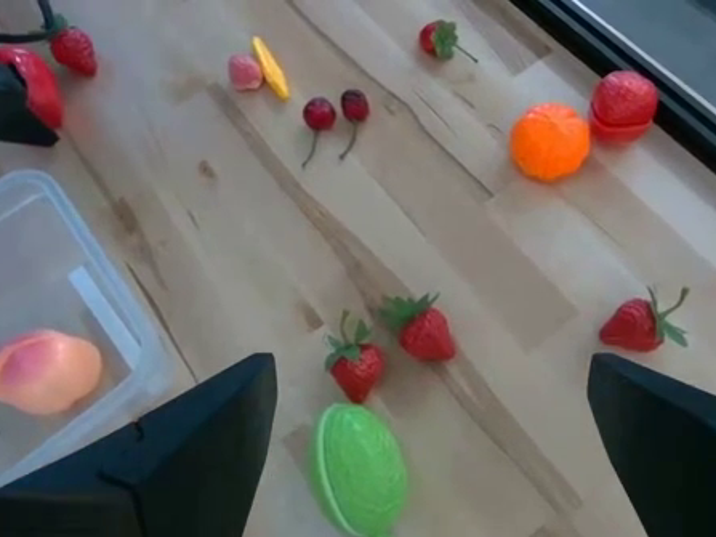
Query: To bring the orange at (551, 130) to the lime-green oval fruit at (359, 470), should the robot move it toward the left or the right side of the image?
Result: left
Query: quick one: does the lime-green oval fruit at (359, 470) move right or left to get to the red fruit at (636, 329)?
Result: right
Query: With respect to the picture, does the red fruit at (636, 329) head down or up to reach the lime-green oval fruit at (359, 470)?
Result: down
